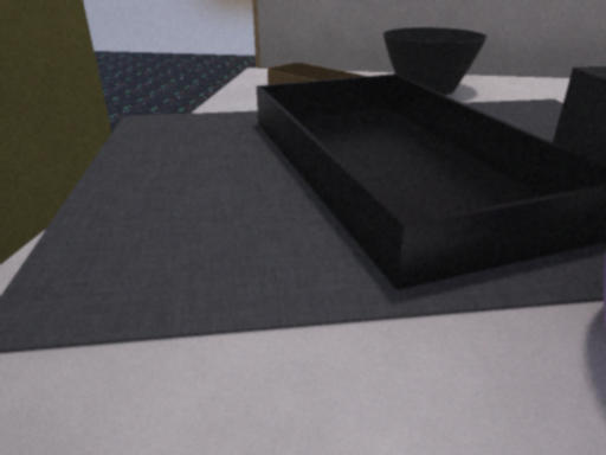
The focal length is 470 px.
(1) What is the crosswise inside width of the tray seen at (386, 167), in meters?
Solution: 0.16 m
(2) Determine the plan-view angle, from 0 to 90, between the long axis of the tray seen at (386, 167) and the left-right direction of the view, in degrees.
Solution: 71°
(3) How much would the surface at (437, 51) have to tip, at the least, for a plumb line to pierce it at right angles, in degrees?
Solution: 71°
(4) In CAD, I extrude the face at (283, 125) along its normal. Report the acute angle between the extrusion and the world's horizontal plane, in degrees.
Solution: 0°
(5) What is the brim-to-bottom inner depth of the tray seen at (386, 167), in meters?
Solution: 0.04 m
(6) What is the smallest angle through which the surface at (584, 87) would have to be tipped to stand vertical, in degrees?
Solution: 0°
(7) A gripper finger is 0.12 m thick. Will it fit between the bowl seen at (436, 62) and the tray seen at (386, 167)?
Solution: no
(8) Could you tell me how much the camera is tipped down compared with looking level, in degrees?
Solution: 30°
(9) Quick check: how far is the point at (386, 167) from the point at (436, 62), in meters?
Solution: 0.25 m
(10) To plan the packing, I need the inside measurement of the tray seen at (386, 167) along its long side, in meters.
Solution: 0.30 m
